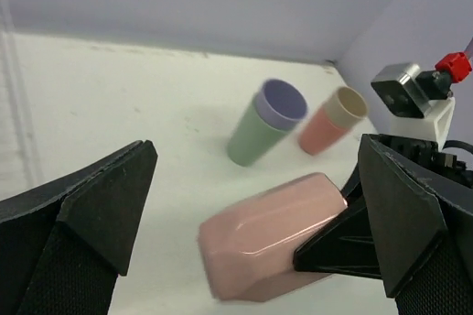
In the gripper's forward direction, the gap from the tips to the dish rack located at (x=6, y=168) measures 161 millimeters.
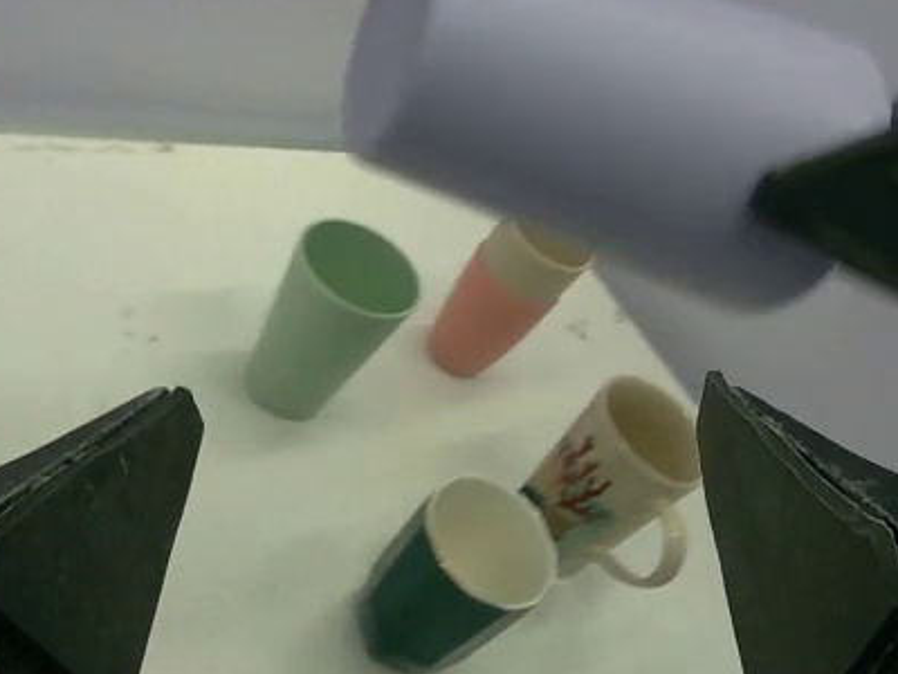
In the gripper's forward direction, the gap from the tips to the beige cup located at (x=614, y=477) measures 215 millimeters.
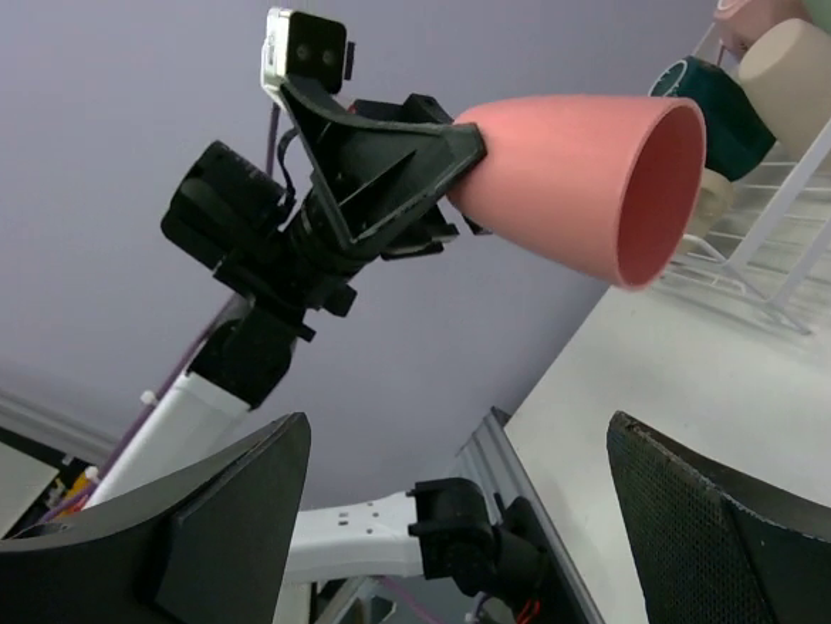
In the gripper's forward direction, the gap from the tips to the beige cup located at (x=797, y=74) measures 330 millimeters.
